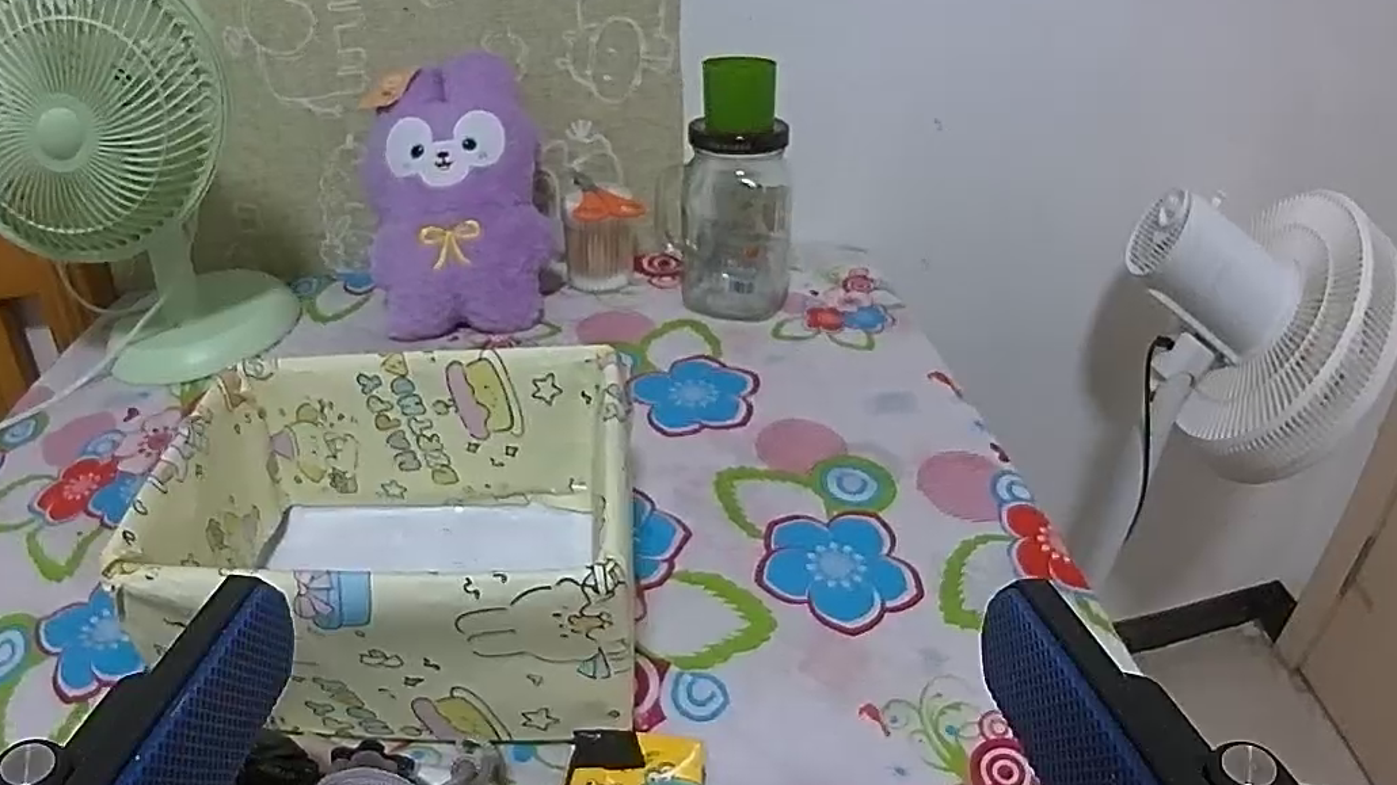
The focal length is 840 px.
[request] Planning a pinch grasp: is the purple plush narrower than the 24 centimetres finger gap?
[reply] yes
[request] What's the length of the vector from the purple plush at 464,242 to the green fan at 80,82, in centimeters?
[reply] 29.2
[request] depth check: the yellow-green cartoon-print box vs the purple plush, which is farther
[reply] purple plush
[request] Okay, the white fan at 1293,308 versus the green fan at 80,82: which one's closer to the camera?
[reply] green fan
